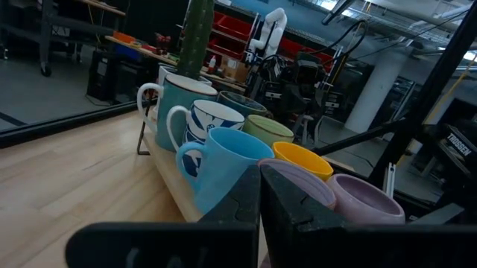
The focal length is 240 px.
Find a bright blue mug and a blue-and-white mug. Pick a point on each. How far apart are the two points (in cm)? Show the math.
Bright blue mug: pixel (224, 163), depth ≈ 27.7 cm
Blue-and-white mug: pixel (209, 115), depth ≈ 33.8 cm
Offset in the image plane ≈ 6.6 cm
Depth offset = 33.8 − 27.7 = 6.1 cm
Total distance = √(offset in the image plane² + depth offset²) = √(6.6² + 6.1²) = 9.0 cm
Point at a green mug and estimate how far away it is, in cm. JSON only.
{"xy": [262, 130], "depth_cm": 38.2}
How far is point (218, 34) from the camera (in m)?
3.421
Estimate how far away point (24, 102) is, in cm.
211.0
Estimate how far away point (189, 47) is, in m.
0.596
